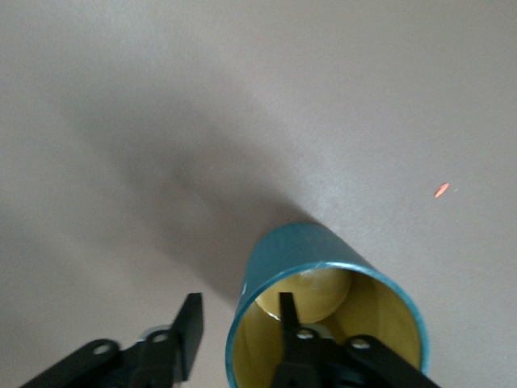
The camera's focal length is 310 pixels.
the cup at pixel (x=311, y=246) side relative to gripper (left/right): right
